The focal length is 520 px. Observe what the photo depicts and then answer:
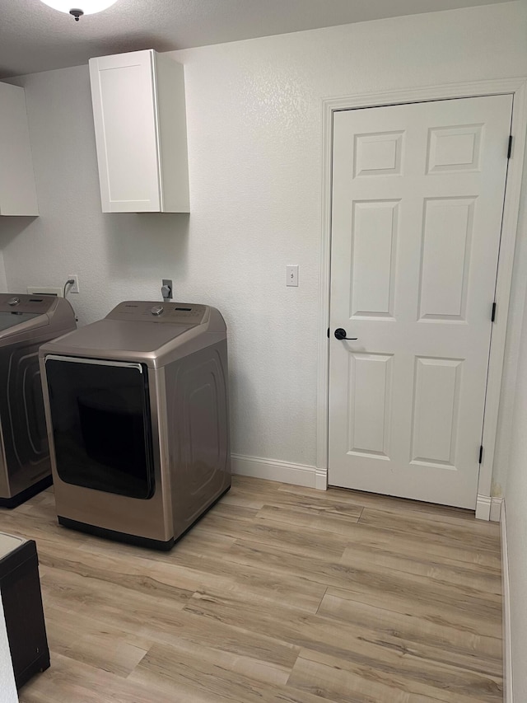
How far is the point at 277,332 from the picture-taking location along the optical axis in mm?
2920

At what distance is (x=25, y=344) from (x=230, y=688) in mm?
2003

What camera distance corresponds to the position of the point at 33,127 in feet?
10.7

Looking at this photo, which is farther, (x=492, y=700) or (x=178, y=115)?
(x=178, y=115)

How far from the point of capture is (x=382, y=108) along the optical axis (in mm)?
2465

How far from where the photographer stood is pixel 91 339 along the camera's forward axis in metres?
2.45

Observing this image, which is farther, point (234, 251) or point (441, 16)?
point (234, 251)

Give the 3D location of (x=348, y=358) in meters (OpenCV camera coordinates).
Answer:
(0.46, 0.04, 2.79)

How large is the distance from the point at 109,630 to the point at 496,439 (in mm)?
1927

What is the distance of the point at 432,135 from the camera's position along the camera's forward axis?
242cm

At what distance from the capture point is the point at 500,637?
1896mm

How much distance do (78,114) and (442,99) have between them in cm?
207

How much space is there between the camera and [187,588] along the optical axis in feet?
7.17

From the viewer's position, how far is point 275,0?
2.15 m

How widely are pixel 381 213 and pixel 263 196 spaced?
0.63 meters

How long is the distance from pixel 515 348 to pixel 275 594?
1548mm

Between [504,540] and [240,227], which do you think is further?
[240,227]

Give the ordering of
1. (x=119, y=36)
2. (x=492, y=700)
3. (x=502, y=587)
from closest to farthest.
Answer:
(x=492, y=700) → (x=502, y=587) → (x=119, y=36)

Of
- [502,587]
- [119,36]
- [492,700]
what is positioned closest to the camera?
[492,700]

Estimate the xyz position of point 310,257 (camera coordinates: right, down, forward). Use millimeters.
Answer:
(245, -494, 2752)

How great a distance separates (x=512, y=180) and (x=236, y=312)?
59.8 inches

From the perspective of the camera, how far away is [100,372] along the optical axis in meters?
2.30

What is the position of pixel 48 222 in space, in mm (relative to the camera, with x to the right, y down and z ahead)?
(-1389, -832, 3389)
